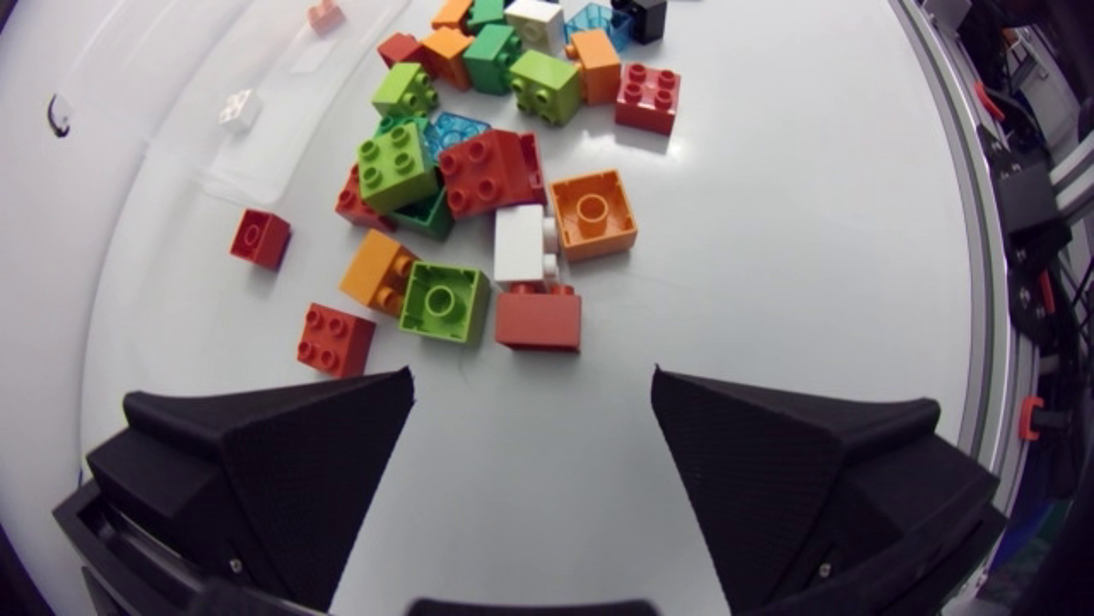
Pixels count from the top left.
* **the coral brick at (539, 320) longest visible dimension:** 3 cm
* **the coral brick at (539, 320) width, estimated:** 2 cm
